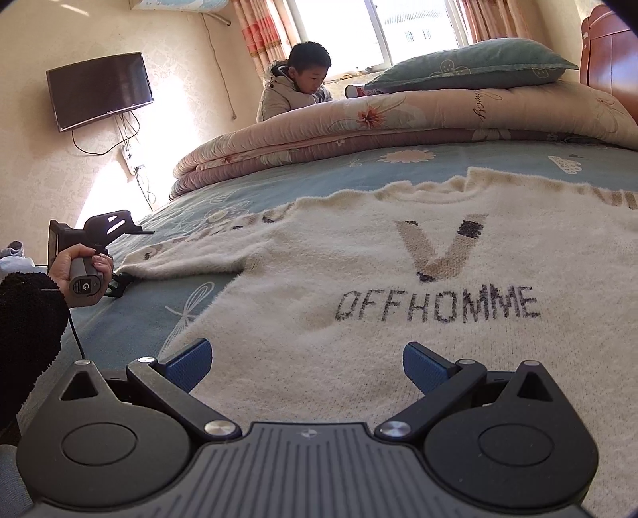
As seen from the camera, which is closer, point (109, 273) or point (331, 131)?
point (109, 273)

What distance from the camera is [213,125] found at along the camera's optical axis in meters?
2.18

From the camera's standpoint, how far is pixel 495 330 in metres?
0.16

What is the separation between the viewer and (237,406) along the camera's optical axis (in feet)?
0.57

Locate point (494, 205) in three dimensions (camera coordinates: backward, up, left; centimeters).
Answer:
(-29.3, 8.0, -21.8)

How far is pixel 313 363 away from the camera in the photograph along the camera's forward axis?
18.9 cm

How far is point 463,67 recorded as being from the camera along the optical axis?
0.65 meters

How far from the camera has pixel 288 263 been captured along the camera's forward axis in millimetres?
324

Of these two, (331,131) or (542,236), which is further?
(331,131)

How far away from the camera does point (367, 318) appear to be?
0.695 ft

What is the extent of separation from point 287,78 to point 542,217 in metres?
1.31

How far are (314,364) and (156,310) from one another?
0.24 metres

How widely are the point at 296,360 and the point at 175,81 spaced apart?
2.43 metres

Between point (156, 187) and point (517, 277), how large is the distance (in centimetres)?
204.9

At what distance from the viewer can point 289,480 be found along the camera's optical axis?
41mm

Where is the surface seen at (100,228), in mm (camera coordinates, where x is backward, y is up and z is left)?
(-366, 67, 315)

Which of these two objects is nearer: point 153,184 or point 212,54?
point 153,184

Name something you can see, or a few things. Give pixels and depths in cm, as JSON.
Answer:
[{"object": "bed", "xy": [478, 159], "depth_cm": 51.6}]
